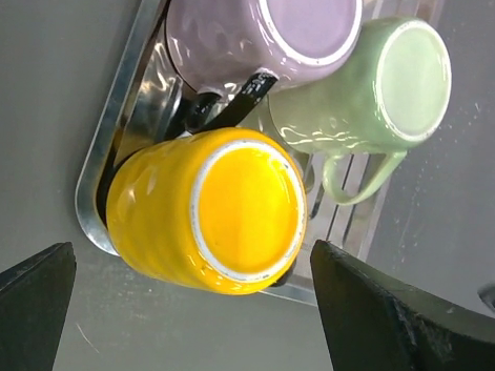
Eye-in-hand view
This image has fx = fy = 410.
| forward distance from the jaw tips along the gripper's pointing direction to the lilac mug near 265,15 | 4.4 in |
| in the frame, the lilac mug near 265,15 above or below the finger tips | above |
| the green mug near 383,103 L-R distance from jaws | right by 4.3 in |
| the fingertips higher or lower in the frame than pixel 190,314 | higher |
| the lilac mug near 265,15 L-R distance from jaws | right by 1.4 in |
